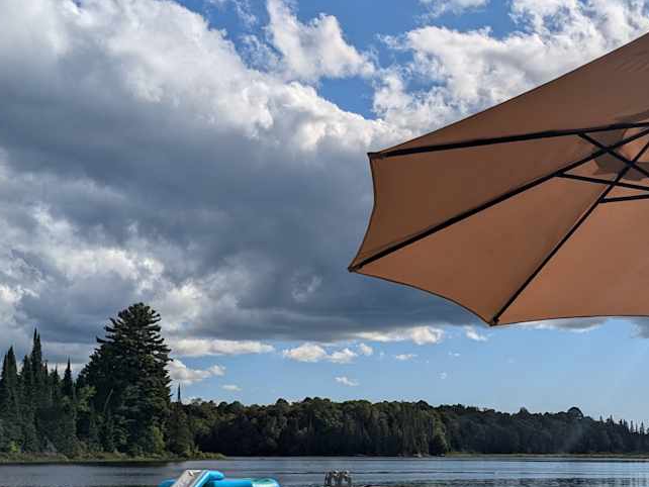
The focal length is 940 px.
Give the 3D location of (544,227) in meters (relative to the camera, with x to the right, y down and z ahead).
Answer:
(1.16, -0.08, 4.85)

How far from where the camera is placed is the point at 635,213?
16.2 ft

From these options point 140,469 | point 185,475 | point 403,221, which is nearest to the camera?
point 403,221

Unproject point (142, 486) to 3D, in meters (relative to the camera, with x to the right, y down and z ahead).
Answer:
(-8.82, 11.92, 47.13)

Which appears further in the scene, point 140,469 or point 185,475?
point 140,469

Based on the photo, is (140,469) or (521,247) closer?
(521,247)

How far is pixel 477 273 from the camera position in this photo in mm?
4934

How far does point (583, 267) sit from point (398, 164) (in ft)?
5.67

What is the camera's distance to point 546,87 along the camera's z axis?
3.39 metres

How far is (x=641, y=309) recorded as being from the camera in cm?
530

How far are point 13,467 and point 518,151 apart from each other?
7970 centimetres

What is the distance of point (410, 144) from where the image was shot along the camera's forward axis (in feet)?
12.4

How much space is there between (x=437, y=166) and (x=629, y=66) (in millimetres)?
959

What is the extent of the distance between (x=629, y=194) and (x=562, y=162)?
750 mm

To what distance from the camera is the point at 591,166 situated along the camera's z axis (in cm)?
444

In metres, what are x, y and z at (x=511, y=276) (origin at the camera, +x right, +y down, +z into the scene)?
(1.01, 0.18, 5.01)

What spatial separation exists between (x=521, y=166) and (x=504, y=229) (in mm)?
693

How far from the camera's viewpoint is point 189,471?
30.6 m

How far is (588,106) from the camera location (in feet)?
11.6

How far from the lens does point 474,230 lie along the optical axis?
4.66 meters

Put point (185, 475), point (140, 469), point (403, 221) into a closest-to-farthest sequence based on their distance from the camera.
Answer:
1. point (403, 221)
2. point (185, 475)
3. point (140, 469)

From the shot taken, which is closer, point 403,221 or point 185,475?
point 403,221

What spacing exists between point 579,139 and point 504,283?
1198 millimetres
